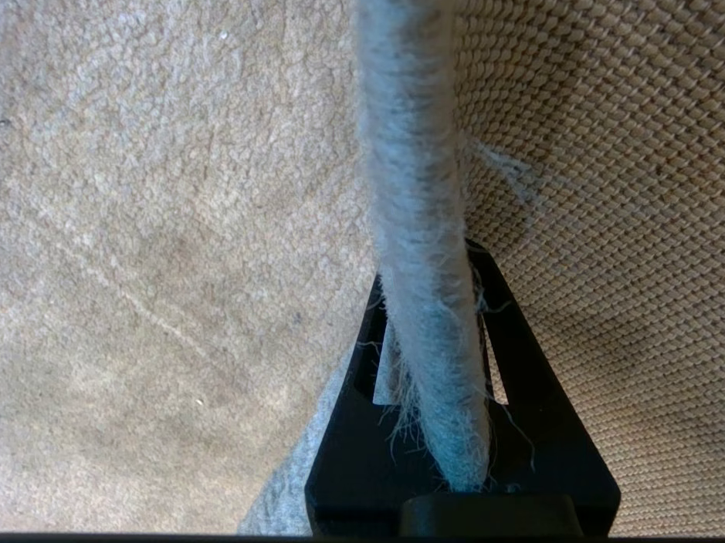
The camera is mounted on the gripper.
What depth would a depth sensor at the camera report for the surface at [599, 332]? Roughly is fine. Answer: 7 in
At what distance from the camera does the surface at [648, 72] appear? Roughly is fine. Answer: 5 in
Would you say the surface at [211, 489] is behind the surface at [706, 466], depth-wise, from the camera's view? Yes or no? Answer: yes
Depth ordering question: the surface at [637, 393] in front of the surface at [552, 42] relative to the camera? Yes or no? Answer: no
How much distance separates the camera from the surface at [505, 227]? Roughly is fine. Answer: 6 in
